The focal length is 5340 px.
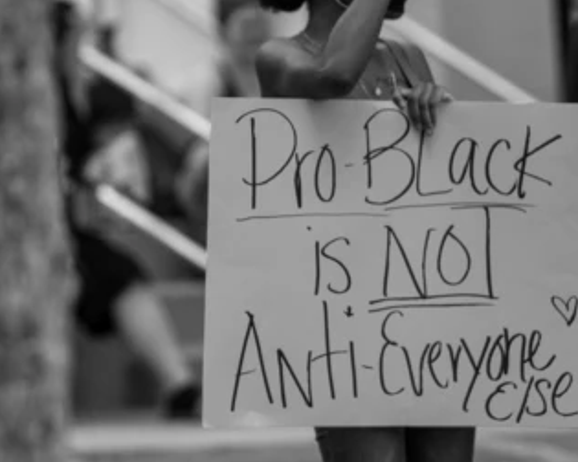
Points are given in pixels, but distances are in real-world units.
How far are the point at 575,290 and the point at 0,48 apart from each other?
3.63m

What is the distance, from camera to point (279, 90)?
9938 millimetres

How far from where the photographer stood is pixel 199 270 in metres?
25.7

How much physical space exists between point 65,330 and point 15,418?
0.19m

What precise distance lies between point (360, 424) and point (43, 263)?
10.4 feet

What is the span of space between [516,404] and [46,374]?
3441 mm

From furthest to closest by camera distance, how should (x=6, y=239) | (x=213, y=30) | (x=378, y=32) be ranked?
(x=213, y=30), (x=378, y=32), (x=6, y=239)

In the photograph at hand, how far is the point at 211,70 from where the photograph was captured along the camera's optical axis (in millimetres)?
25943

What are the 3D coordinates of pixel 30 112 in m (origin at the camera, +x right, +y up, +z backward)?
(-0.32, 0.15, -6.60)

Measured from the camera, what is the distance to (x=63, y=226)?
6859mm

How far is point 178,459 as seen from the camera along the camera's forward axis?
20.6 meters

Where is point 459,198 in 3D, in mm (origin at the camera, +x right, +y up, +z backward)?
(317, 60, -9922)

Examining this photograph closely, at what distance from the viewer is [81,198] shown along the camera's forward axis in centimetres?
2313

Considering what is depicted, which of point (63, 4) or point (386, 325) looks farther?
point (63, 4)

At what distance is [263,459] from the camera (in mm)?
20635

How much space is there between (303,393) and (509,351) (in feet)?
1.46

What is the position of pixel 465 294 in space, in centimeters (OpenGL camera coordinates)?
(33, -12, -993)

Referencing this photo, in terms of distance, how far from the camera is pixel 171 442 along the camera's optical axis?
70.9 ft

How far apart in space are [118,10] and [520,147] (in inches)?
783

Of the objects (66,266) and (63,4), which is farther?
(63,4)

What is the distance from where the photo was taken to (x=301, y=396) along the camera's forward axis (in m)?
9.76

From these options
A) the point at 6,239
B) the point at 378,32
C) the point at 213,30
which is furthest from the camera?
the point at 213,30
